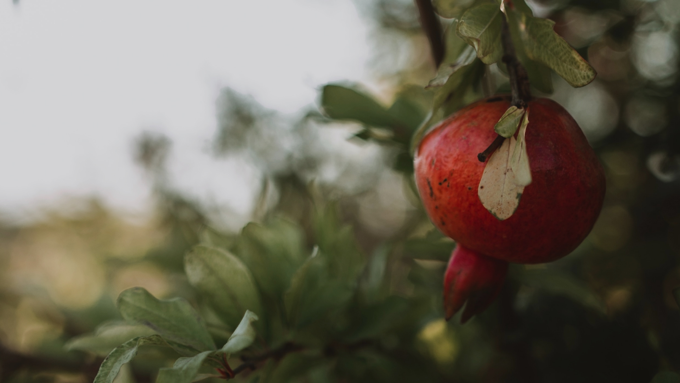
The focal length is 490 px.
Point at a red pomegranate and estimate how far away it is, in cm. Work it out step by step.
Pixel: (538, 204)
Edge pixels: (447, 317), (563, 108)
Size in the image = sqrt((563 - 447)**2 + (317 - 108)**2) = 239 px
Actual size ~ 10.1 cm
Distance from the camera = focal length * actual size / size in the image = 490 * 10.1 / 239 = 20.7 cm
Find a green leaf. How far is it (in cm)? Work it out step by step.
Pixel: (166, 317)
Edge pixels: (118, 295), (214, 343)
Size in the image = sqrt((214 - 118)**2 + (343 - 295)**2) = 107 px
Actual size ~ 5.1 cm
Distance from the camera = focal length * actual size / size in the image = 490 * 5.1 / 107 = 23.4 cm
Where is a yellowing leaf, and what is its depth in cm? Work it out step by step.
Pixel: (500, 183)
Edge pixels: (499, 218), (506, 138)
Size in the image = sqrt((506 - 499)**2 + (218 - 138)**2) = 80 px
Actual size ~ 3.1 cm
Distance from the camera = focal length * actual size / size in the image = 490 * 3.1 / 80 = 19.0 cm
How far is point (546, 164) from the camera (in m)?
0.20
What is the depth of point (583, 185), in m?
0.20
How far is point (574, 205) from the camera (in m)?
0.20
